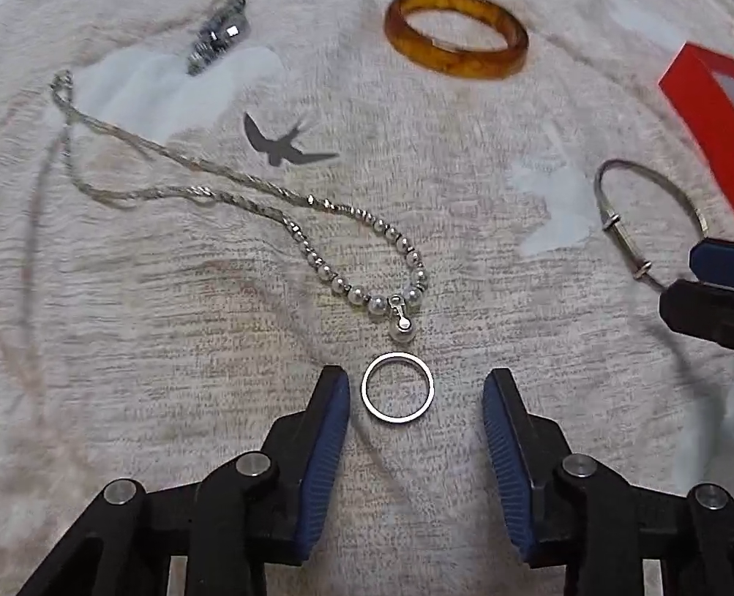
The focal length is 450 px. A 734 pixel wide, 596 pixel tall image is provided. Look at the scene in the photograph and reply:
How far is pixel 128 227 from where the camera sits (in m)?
0.128

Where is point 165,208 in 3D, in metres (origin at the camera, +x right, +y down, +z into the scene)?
(-0.065, -0.027, 0.133)

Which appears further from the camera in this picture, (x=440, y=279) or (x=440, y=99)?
(x=440, y=99)

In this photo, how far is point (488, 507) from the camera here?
0.111 meters

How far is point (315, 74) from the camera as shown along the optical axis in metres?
0.167

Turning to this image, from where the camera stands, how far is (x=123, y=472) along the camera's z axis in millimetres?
103

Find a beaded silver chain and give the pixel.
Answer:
[258,198]

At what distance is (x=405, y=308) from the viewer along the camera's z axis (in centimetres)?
13.2

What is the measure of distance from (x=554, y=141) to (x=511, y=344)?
95 millimetres

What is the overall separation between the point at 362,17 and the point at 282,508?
0.695 ft

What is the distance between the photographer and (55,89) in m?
0.149

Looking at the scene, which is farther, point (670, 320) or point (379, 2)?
point (379, 2)

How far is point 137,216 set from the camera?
0.130m

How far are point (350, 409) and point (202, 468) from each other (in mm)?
43

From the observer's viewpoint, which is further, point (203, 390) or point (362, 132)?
point (362, 132)

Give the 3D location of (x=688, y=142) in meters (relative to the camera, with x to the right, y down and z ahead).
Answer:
(0.178, -0.084, 0.192)

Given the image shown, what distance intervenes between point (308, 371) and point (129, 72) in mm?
152

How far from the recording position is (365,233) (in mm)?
140

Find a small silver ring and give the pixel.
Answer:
(397,388)
